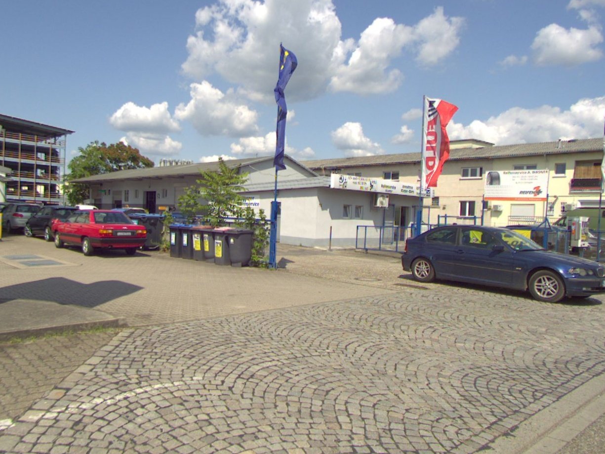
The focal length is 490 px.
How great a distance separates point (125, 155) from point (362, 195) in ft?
181

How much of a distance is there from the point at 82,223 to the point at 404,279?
9.88 metres

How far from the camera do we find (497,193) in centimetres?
1783

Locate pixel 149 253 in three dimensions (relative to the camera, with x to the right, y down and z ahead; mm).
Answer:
(-5202, 871, 16152)

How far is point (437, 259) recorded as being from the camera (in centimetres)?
1205

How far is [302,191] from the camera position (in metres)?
23.5

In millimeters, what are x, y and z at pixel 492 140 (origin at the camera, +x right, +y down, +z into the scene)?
(19777, -8811, 55511)

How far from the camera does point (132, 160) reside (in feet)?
236

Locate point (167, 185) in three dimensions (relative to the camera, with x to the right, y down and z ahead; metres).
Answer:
(-15.05, -4.51, 53.24)

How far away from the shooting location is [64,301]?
7.09 meters

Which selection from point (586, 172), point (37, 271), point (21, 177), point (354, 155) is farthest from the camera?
point (21, 177)

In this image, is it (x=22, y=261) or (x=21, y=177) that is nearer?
(x=22, y=261)

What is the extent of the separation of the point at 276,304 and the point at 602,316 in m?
5.47

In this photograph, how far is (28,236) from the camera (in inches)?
796

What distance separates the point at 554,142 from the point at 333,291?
42.8 metres

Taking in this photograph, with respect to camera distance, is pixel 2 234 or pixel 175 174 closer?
pixel 2 234

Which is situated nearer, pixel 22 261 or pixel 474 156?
pixel 22 261

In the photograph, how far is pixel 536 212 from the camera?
145 ft

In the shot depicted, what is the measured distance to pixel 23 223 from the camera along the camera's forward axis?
21.3 metres

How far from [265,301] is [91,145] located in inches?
2725

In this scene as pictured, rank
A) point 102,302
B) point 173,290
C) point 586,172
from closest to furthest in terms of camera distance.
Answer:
point 102,302, point 173,290, point 586,172

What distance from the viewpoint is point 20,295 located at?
7440 millimetres

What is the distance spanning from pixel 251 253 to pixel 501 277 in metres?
6.37
